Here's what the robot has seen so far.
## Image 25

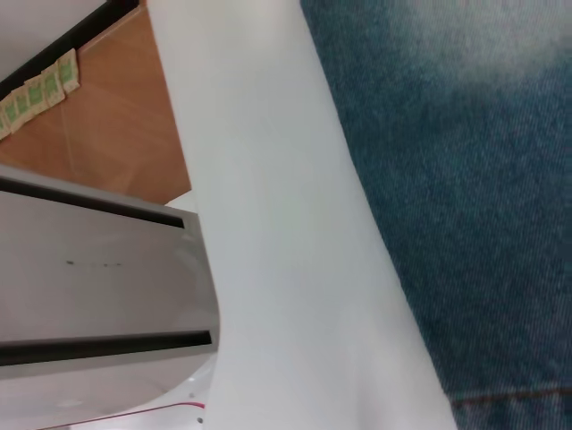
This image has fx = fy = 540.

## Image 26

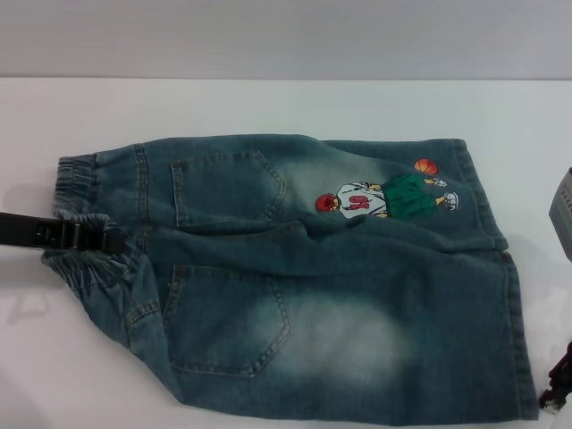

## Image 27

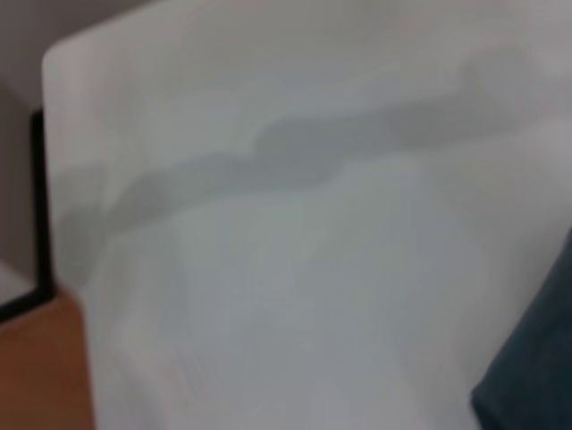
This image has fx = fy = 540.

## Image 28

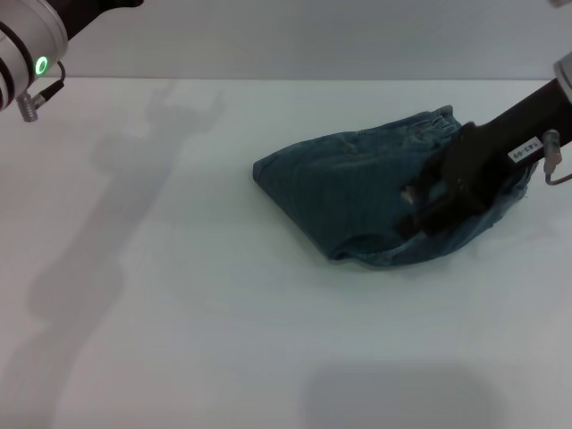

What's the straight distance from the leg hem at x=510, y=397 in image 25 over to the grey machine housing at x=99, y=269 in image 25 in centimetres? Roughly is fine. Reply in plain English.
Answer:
The distance separating the leg hem at x=510, y=397 in image 25 and the grey machine housing at x=99, y=269 in image 25 is roughly 43 cm.
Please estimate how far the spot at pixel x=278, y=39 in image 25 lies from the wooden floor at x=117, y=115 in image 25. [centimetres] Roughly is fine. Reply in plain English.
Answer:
The vector from the spot at pixel x=278, y=39 in image 25 to the wooden floor at x=117, y=115 in image 25 has a length of 117 cm.
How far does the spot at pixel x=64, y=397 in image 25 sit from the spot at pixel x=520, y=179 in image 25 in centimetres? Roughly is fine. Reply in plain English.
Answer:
Taking depth into account, the spot at pixel x=520, y=179 in image 25 and the spot at pixel x=64, y=397 in image 25 are 47 cm apart.
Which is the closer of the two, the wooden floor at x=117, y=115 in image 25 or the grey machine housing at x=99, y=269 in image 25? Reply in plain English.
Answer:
The wooden floor at x=117, y=115 in image 25 and the grey machine housing at x=99, y=269 in image 25 differ in depth, and the closer of them is the grey machine housing.
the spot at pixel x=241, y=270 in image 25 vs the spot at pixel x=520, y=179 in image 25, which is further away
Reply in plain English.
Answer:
Between the spot at pixel x=241, y=270 in image 25 and the spot at pixel x=520, y=179 in image 25, the greater distance from the camera belongs to the spot at pixel x=241, y=270 in image 25.
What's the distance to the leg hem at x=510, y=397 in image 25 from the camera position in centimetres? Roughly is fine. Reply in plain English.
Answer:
Relative to the camera, the leg hem at x=510, y=397 in image 25 sits at a depth of 19 cm.
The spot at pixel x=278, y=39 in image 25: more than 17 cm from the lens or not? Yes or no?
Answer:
Yes.
